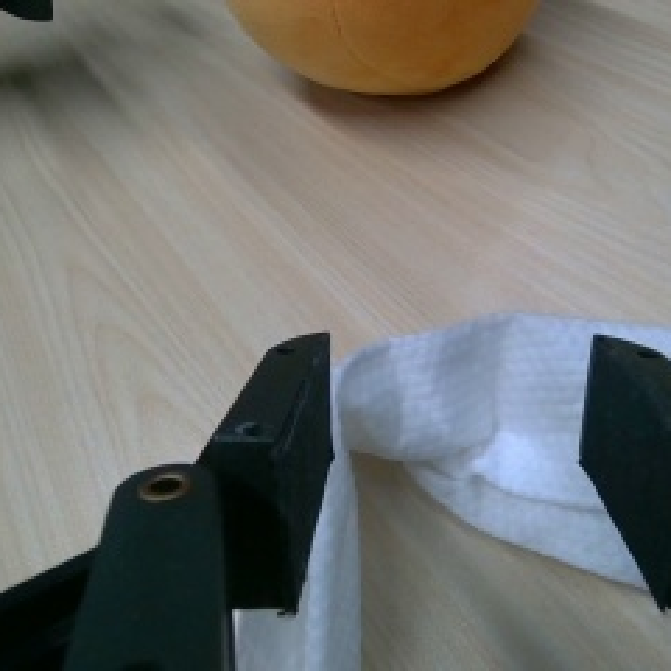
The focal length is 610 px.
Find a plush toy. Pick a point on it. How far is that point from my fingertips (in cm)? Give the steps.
Where the fingertips would meet: pixel (447, 370), depth ≈ 11.2 cm
Plush toy: pixel (398, 48), depth ≈ 21.5 cm
Forward = object depth − fingertip depth = 21.5 − 11.2 = 10.3 cm
Right of the fingertips ≈ -0.9 cm
Down from the fingertips ≈ -10.8 cm
Total distance = √(forward² + right² + down²) = √(10.3² + (-0.9)² + (-10.8)²) = 15.0 cm
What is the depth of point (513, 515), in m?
0.146
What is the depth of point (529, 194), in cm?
21.5
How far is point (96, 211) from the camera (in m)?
0.264
